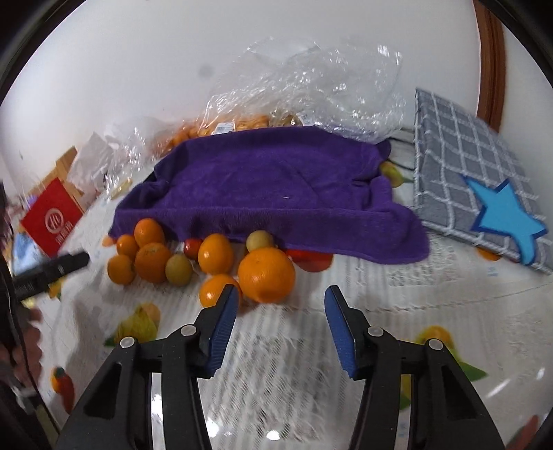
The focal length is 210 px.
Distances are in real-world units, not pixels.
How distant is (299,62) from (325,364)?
48.6cm

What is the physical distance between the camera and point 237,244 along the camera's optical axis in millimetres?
207

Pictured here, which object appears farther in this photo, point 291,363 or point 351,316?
point 291,363

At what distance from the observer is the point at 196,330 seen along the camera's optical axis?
72mm

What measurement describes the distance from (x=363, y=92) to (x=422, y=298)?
30.2cm

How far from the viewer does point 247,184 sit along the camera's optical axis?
0.881ft

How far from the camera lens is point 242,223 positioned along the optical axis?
18.8 cm

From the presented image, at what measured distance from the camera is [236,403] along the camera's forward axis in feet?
0.35

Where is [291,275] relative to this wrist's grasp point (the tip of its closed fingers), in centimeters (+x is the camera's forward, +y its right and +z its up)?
(2.2, 0.7, 0.8)

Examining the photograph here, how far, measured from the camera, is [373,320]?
0.451 feet

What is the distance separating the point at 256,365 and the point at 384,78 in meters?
0.37

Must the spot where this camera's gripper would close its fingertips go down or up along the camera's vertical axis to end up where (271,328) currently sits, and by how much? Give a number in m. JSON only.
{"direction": "down", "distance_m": 0.032}

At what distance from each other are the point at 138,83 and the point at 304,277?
693 mm

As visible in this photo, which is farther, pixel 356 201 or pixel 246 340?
pixel 356 201

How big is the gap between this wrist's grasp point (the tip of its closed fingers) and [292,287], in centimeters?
2.5

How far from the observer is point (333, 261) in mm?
179

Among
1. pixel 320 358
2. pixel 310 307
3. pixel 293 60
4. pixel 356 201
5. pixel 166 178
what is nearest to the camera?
pixel 320 358

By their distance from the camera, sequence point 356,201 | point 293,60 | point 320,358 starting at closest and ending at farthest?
1. point 320,358
2. point 356,201
3. point 293,60

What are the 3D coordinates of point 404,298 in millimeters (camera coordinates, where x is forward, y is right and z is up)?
(143, 98, -49)

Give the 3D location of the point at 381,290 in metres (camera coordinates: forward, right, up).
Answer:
(0.153, 0.081, -0.043)

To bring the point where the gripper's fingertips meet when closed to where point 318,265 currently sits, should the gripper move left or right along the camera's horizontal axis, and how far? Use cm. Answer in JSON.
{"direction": "right", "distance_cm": 3.1}

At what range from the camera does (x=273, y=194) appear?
0.25m

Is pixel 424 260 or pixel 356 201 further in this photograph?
pixel 356 201

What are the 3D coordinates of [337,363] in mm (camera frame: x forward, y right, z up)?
(121, 38, -86)

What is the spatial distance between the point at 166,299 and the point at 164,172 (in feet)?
0.74

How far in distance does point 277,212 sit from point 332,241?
5.3 centimetres

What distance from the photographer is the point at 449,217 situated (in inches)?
6.35
